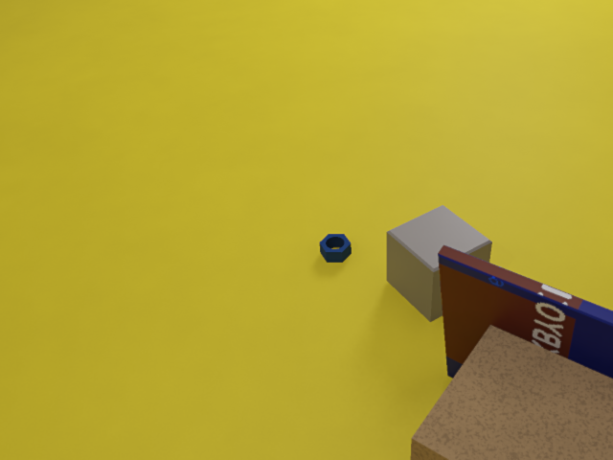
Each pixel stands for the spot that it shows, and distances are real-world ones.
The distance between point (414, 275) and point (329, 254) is 2 in.
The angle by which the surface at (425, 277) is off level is 90 degrees.
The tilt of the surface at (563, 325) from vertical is 11 degrees.
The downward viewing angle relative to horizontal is 40 degrees.
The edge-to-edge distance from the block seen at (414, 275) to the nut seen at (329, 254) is 1 in.
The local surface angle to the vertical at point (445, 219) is 90 degrees.
